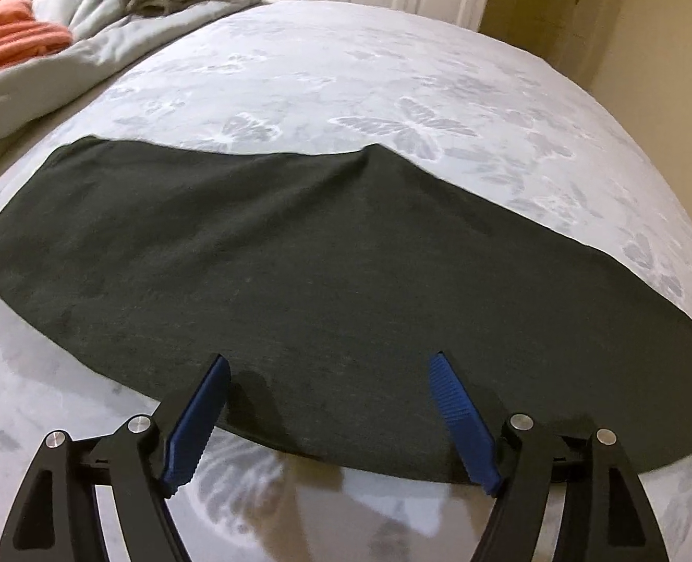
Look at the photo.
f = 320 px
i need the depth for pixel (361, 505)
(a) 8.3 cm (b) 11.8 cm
b
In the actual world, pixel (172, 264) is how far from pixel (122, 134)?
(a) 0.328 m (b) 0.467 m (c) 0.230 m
c
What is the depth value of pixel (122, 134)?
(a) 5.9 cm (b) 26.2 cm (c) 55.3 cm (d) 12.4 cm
b
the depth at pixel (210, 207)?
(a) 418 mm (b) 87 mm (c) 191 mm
c
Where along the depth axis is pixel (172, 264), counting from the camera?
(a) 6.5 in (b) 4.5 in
a
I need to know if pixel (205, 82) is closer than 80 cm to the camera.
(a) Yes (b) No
a
